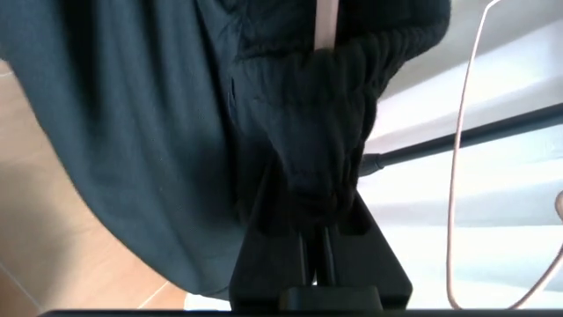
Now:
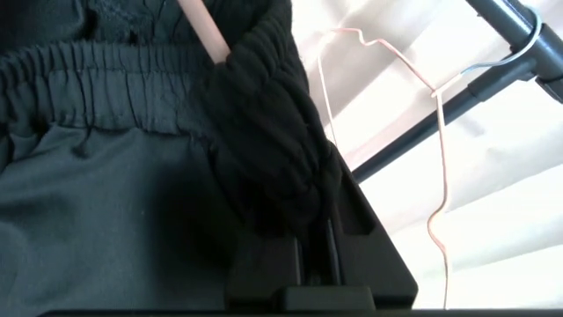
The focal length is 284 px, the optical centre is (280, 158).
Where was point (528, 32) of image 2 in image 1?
out of view
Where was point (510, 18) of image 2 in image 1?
out of view
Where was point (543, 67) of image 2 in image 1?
out of view
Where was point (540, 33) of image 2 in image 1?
out of view
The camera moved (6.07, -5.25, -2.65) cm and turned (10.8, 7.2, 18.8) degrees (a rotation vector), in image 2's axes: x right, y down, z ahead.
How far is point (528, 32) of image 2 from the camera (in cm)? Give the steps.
In image 1: out of view, so can't triangulate
Depth by eye: about 28.5 cm
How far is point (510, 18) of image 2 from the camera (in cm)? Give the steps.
In image 1: out of view, so can't triangulate
Depth by eye: about 28.5 cm
